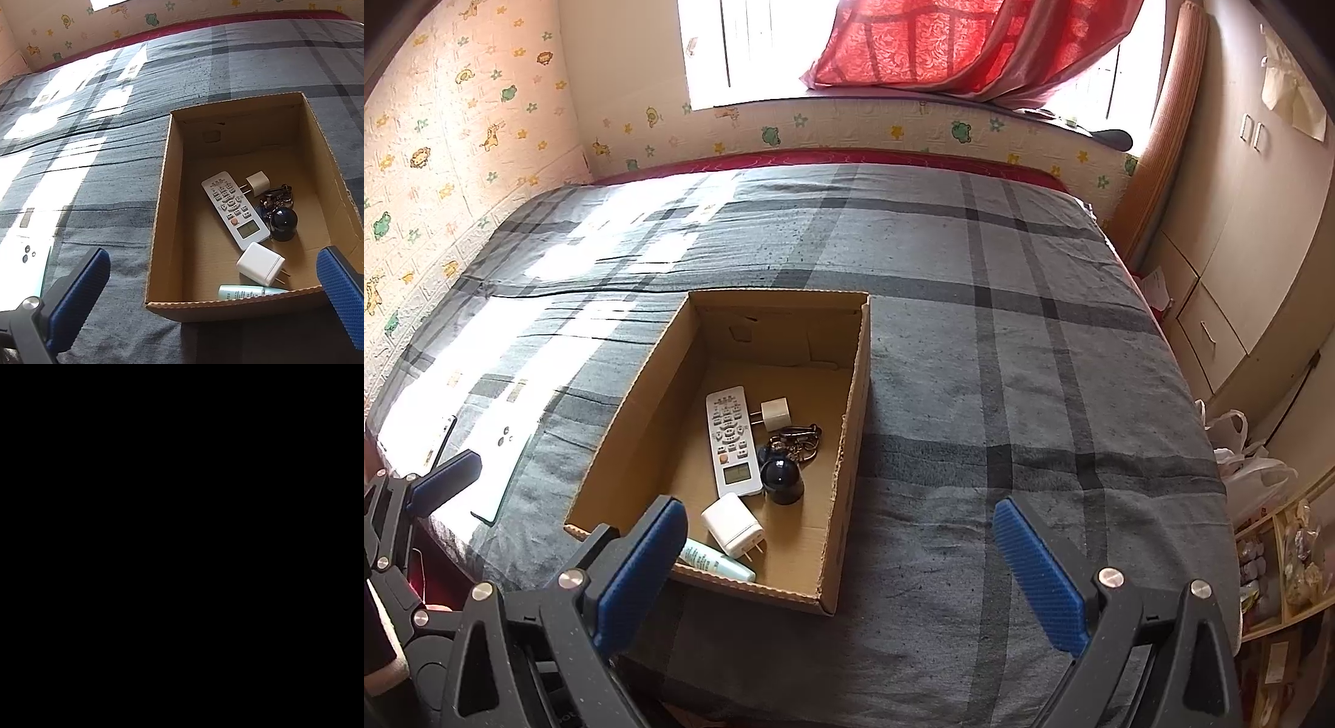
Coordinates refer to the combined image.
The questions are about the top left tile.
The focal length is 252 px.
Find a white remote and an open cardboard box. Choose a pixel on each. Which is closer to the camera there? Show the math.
White remote: pixel (235, 211), depth ≈ 36.1 cm
Open cardboard box: pixel (337, 181), depth ≈ 26.9 cm
Comparison: 26.9 < 36.1
Answer: open cardboard box
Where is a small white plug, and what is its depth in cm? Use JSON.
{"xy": [257, 182], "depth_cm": 37.6}
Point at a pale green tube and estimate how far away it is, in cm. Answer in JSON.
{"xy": [248, 290], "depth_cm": 28.0}
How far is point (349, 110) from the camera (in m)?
0.489
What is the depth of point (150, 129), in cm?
56.2
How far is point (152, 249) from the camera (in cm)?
24.5
